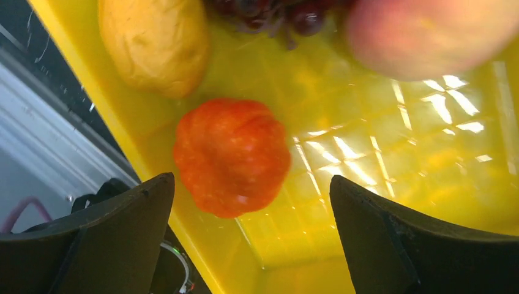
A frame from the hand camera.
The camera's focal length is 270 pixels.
**How wide is the red pepper, so I know how far to open the claw, in inches? Reply in plain English.**
My estimate is 2.9 inches.

